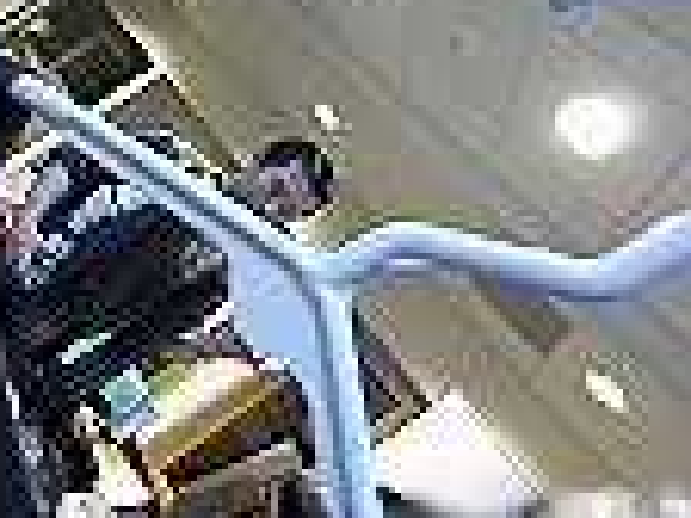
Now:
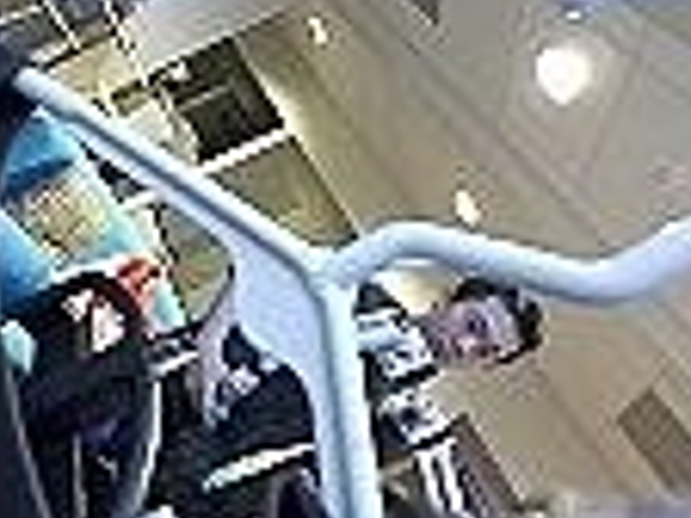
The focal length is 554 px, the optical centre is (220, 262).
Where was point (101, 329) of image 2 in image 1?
out of view
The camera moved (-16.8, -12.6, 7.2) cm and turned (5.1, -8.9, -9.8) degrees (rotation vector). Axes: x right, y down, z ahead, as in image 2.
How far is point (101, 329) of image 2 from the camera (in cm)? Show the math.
In image 1: out of view, so can't triangulate
Depth ≈ 92.1 cm
